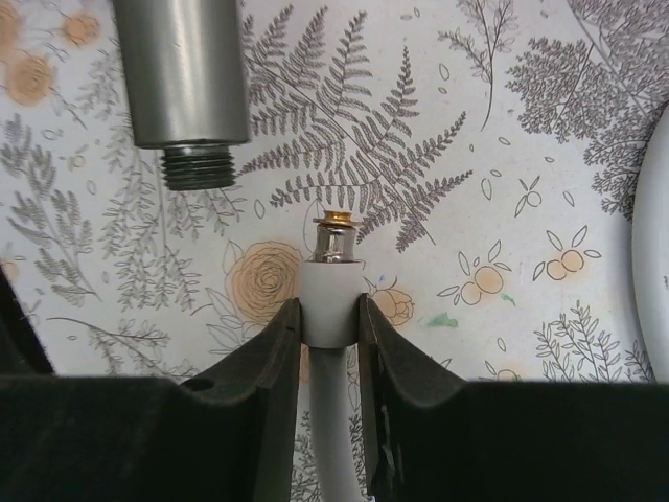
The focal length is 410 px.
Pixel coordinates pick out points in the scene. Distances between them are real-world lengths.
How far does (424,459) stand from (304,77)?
188 mm

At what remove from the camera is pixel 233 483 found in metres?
0.060

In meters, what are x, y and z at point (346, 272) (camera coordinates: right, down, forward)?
(0.004, 0.006, 0.135)

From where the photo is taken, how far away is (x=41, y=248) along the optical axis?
20.8 cm

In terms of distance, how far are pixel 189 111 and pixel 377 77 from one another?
0.122m

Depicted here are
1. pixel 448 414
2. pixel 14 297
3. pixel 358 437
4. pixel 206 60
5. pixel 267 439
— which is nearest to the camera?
pixel 448 414

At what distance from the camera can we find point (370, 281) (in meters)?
0.187

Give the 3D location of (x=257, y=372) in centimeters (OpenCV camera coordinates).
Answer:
(-1.5, 2.3, 8.2)

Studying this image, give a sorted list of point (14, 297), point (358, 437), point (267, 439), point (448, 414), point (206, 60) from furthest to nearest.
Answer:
point (14, 297) > point (358, 437) > point (206, 60) > point (267, 439) > point (448, 414)

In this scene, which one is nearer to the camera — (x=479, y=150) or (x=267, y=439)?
(x=267, y=439)

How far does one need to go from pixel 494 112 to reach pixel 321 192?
8.8 cm

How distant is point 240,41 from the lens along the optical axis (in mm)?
109

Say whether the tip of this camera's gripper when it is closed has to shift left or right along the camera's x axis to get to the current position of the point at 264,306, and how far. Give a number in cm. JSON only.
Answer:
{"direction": "left", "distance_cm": 3.1}

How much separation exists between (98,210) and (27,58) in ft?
0.322

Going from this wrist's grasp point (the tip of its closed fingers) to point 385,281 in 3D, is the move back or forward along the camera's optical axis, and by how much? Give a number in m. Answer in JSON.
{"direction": "forward", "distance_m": 0.037}

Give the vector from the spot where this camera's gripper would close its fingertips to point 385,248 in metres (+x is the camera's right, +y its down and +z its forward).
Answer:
(0.024, -0.022, 0.038)

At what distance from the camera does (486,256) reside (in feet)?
0.597

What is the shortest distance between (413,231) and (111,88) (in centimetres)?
17.3

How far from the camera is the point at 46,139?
0.214m

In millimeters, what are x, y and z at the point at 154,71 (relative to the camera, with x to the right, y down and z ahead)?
(-44, -45, 99)

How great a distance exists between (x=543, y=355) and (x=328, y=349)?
9.9 centimetres

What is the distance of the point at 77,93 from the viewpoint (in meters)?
0.215

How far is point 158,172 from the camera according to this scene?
20.5 centimetres

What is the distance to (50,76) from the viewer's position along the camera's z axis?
21.8cm

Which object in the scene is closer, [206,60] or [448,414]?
[448,414]

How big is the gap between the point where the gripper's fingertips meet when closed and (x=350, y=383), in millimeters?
51

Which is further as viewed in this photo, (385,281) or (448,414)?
(385,281)
